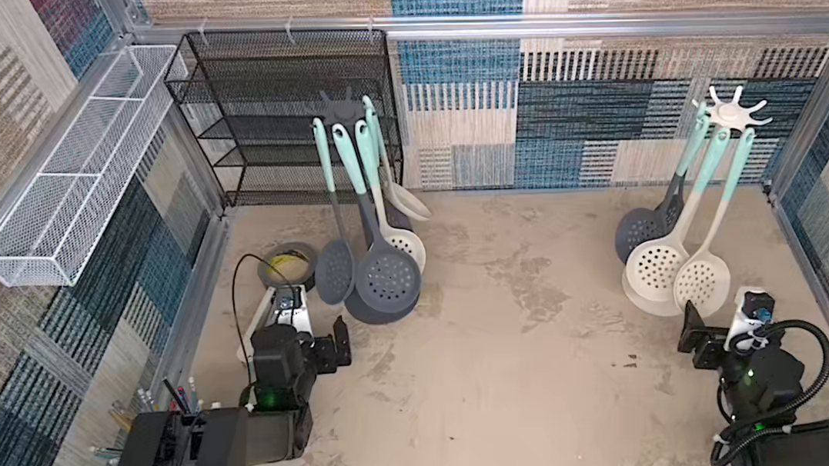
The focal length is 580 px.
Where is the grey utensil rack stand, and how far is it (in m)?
(344, 111), 0.762 m
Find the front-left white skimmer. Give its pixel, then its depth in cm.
(403, 246), 95.4 cm
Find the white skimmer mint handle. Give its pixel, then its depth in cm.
(409, 203), 106.5 cm
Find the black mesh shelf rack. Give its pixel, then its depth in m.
(252, 95), 1.082 m
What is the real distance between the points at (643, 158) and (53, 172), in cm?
100.6
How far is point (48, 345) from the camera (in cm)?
77.4
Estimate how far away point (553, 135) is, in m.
1.170
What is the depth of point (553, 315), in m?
1.037
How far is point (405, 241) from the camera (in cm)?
95.4
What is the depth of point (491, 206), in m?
1.212
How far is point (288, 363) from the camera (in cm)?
74.1
